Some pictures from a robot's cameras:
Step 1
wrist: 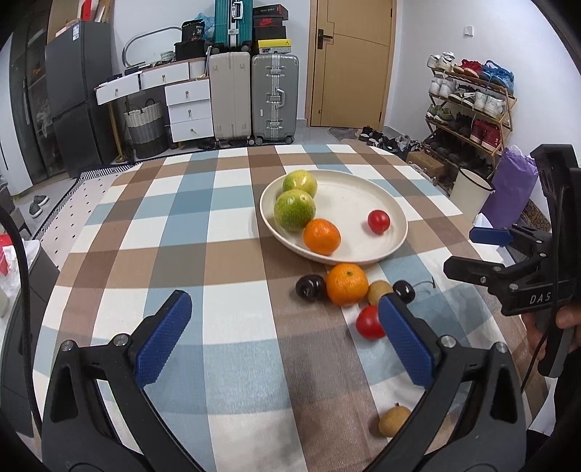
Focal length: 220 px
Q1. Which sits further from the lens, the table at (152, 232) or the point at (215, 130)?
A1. The point at (215, 130)

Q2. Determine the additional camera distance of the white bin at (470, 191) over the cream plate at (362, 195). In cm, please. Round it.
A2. Roughly 52 cm

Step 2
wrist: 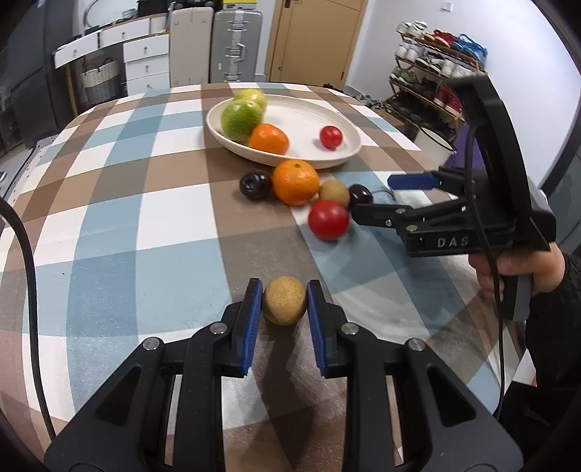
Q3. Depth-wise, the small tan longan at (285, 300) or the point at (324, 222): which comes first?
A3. The small tan longan at (285, 300)

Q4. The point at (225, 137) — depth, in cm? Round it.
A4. Roughly 23 cm

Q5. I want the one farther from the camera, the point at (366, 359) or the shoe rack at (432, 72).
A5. The shoe rack at (432, 72)

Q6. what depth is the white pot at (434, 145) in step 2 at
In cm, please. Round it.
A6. Roughly 93 cm

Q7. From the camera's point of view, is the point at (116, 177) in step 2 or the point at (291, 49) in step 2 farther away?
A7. The point at (291, 49) in step 2

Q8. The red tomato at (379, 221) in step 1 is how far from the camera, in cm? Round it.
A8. Roughly 26 cm

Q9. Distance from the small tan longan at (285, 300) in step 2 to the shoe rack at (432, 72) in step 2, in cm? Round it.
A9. Roughly 159 cm

